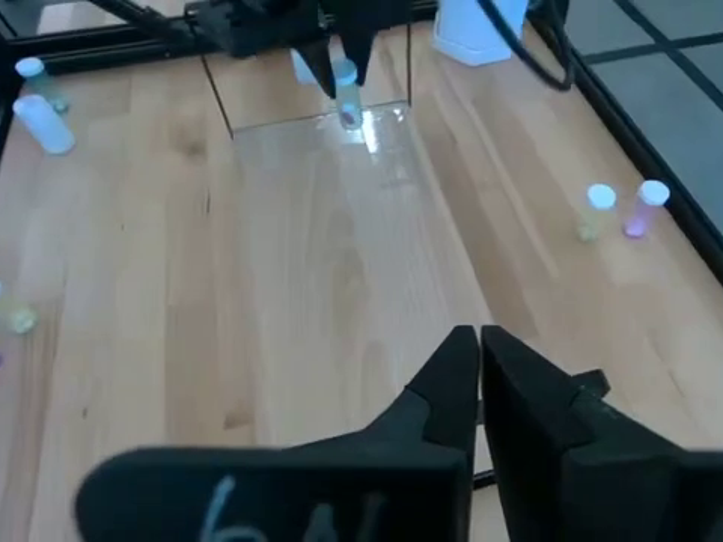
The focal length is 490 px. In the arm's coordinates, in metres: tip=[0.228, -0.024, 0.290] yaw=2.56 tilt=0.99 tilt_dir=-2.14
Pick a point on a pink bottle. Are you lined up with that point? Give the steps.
Pink bottle: pixel (652, 193)
Spot straight below the gripper: (444, 536)
Error right in the picture ~ 0.204 m
Error up in the picture ~ 0.284 m
Picture right, in the arm's axes = (cos(yaw), sin(yaw)) = (cos(2.56), sin(2.56)) = (-0.836, 0.549)
Picture up, in the arm's axes = (-sin(yaw), cos(yaw)) = (-0.549, -0.836)
Move = error right * picture right + error up * picture up = 0.204 * (-0.836, 0.549) + 0.284 * (-0.549, -0.836) = (-0.326, -0.125) m
Target = tip + move = (0.228, -0.024) + (-0.326, -0.125) = (-0.098, -0.149) m
Length of the move = sqrt((-0.326)**2 + (-0.125)**2) = 0.349 m
Lined up (within 0.02 m)? 0.349 >= 0.02, so no
